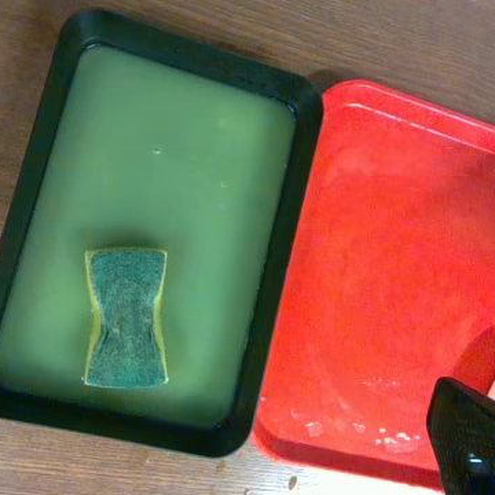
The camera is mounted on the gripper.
<question>Would at least one of these be false in the camera view: 'the sponge is left of the gripper', 'the gripper is right of the sponge'?</question>
<answer>No</answer>
<question>Would turning the camera left reduce the error in centring the red tray at 414,304?</question>
<answer>No</answer>
